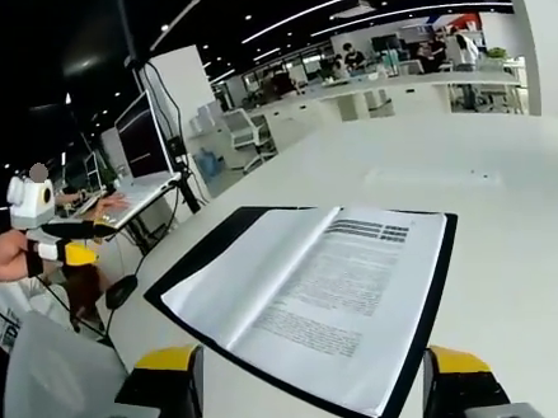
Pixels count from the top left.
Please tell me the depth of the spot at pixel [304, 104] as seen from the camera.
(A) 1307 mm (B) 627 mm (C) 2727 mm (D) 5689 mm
C

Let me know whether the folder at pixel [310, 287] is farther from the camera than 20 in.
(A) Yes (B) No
B

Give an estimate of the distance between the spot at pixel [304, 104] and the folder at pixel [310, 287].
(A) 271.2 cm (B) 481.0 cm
A

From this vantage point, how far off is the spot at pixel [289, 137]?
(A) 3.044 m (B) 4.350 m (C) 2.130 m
A

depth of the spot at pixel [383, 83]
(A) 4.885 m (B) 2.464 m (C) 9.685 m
B

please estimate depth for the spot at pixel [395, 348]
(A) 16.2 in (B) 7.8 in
B

